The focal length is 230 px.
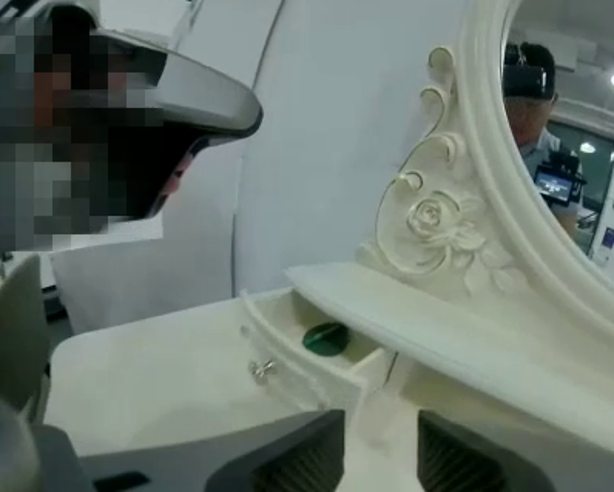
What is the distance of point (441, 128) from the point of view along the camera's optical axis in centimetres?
24.3

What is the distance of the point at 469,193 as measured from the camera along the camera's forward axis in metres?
0.220

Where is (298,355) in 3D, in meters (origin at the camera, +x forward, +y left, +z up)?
(0.165, 0.010, -0.081)

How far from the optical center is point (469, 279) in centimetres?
21.8

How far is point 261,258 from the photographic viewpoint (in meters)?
0.734

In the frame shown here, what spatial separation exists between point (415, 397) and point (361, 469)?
0.100 metres

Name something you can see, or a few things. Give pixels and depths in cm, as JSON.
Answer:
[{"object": "drawer", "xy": [286, 358], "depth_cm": 17.6}]

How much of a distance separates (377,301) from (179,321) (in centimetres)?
26.7

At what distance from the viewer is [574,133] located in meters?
0.150

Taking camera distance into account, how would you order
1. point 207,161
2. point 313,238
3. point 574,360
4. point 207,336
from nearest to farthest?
point 574,360 → point 207,336 → point 313,238 → point 207,161

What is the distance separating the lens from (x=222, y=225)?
856 mm

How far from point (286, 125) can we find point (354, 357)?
58.7 cm

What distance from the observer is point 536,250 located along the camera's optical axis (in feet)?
0.504

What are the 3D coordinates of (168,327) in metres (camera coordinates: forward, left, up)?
(0.295, 0.189, -0.098)

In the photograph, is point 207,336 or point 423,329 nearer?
point 423,329

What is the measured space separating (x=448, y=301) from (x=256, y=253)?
613mm

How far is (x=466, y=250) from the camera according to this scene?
0.221 metres

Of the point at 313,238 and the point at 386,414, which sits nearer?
the point at 386,414
